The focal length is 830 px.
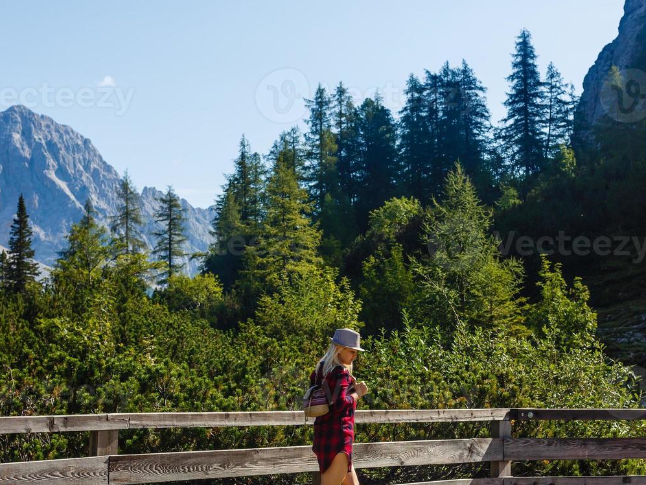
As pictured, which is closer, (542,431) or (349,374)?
(349,374)

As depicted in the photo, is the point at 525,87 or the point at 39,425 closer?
the point at 39,425

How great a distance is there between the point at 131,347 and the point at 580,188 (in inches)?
1642

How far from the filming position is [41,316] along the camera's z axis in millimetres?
16949

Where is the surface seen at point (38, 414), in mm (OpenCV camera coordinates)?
(-3087, 1860, 8922)

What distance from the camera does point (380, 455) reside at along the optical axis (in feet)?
23.0

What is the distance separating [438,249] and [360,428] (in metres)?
22.8

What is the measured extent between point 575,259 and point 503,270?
607 inches

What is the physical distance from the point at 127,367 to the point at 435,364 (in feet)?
18.3

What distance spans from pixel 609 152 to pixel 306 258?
75.5ft

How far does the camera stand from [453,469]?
9.29 metres

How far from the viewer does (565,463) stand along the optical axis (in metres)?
9.51

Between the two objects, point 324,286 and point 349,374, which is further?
point 324,286

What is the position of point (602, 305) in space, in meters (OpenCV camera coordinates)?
(13.09, 2.96, 38.46)

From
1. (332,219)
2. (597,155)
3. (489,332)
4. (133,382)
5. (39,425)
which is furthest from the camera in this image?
(332,219)

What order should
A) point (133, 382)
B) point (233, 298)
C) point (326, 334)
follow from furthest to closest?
point (233, 298) → point (326, 334) → point (133, 382)

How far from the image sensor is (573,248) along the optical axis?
4460cm

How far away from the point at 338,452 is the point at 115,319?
11.9 meters

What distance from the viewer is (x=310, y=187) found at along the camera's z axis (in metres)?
79.9

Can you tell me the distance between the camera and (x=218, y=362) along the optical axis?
40.0 ft

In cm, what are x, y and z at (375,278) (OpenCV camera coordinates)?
(262, 179, 4105)

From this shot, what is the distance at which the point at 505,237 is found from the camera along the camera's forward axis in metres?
46.6

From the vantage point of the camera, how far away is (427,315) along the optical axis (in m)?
28.5
